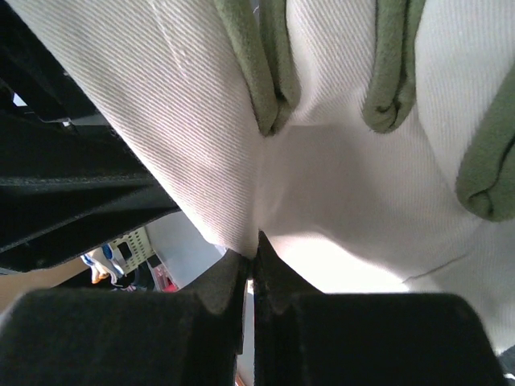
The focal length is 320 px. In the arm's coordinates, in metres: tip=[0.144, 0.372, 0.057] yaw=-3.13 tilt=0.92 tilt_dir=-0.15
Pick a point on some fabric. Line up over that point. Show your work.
Fabric: pixel (340, 190)
Going straight down, the gripper lands at: (273, 225)
Error right in the image ~ 0.022 m
Error up in the image ~ 0.030 m
Image right, in the arm's axes = (cos(yaw), sin(yaw)) = (cos(-3.13), sin(-3.13)) = (-1.000, -0.012)
Image up, in the arm's axes = (-sin(yaw), cos(yaw)) = (0.012, -1.000)
Move = error right * image right + error up * image up = 0.022 * (-1.000, -0.012) + 0.030 * (0.012, -1.000) = (-0.022, -0.030) m
Goal = tip + move = (0.144, 0.372) + (-0.022, -0.030) = (0.122, 0.342) m
Distance to move = sqrt((-0.022)**2 + (-0.030)**2) = 0.037 m
Already lined up (within 0.02 m)? 0.037 >= 0.02, so no
